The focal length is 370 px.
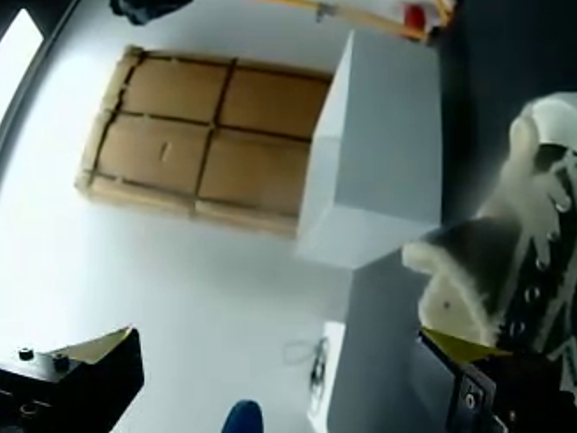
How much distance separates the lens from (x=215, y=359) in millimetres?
1496

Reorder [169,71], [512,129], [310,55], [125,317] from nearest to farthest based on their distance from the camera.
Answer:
[512,129], [125,317], [169,71], [310,55]

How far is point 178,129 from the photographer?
62.80 inches

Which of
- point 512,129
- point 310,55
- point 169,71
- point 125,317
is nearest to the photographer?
point 512,129

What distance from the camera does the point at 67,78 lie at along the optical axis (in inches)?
69.34

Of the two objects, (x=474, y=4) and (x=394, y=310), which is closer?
(x=474, y=4)

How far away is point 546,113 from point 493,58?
21.2cm

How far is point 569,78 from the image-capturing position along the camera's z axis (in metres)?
0.219

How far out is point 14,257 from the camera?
1493mm

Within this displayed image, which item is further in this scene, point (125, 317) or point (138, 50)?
point (138, 50)

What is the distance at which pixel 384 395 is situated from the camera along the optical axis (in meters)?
0.472

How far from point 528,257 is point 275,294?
147.5cm

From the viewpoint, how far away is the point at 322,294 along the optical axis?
5.225 feet

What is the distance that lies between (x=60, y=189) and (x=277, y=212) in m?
1.089

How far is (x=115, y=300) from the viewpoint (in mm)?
1506

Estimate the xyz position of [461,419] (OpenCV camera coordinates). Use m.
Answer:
(0.045, 0.052, 0.078)

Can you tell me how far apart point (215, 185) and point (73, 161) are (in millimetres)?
796

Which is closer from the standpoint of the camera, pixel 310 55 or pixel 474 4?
pixel 474 4

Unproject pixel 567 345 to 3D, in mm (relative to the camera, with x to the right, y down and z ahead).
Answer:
(139, 66, 139)

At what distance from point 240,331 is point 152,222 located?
2.043 ft

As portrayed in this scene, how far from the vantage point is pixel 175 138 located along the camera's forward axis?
62.39 inches

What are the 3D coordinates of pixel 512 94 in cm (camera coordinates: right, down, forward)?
(22.2, -11.8, 30.5)

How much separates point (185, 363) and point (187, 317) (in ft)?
0.669
